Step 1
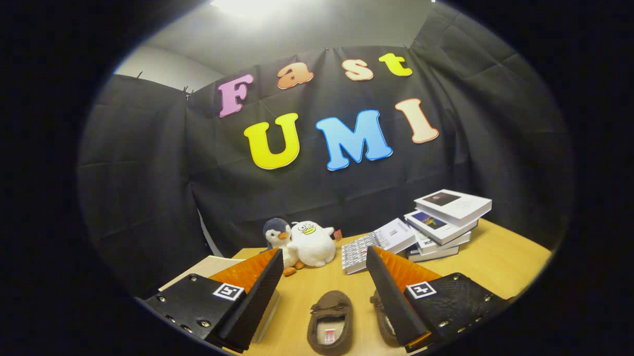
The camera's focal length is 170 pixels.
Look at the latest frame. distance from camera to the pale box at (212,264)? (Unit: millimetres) 385 millimeters
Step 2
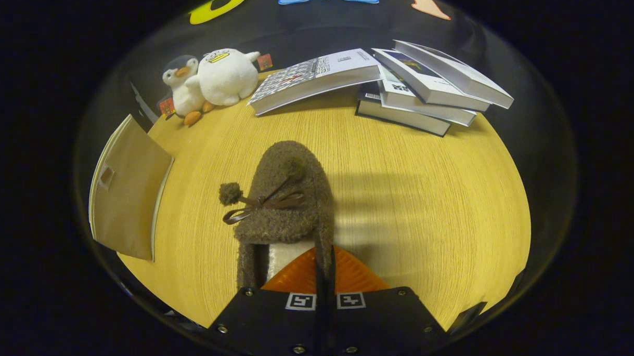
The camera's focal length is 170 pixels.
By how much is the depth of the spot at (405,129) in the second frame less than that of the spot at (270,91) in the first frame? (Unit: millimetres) 712 millimeters
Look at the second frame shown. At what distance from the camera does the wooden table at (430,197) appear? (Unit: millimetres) 179 millimeters
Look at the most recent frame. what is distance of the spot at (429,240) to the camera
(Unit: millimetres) 153 millimeters
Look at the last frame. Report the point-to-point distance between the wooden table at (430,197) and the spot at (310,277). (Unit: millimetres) 176 millimeters
